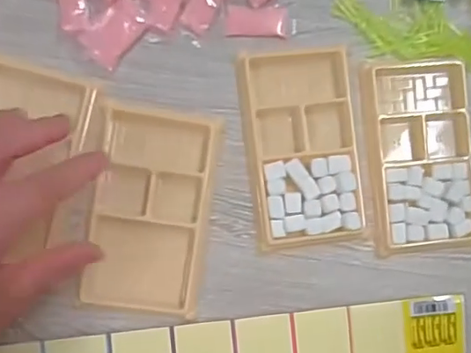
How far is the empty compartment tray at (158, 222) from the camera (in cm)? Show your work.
Edges: (164, 110), (133, 311)
Actual size: about 13.3 cm
Size in the image = sqrt((164 - 133)^2 + (311 - 110)^2) = 203 px
Focal length: about 530 px
Depth = focal length * actual size / size in the image = 530 * 13.3 / 203 = 34.7 cm
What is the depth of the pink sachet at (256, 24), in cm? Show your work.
Edges: (225, 21), (288, 22)
Actual size: about 4.3 cm
Size in the image = sqrt((288 - 225)^2 + (22 - 21)^2) = 63 px
Depth = focal length * actual size / size in the image = 530 * 4.3 / 63 = 36.2 cm
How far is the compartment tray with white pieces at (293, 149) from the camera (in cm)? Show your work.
Edges: (289, 51), (312, 243)
Actual size: about 13.2 cm
Size in the image = sqrt((312 - 289)^2 + (243 - 51)^2) = 193 px
Depth = focal length * actual size / size in the image = 530 * 13.2 / 193 = 36.2 cm
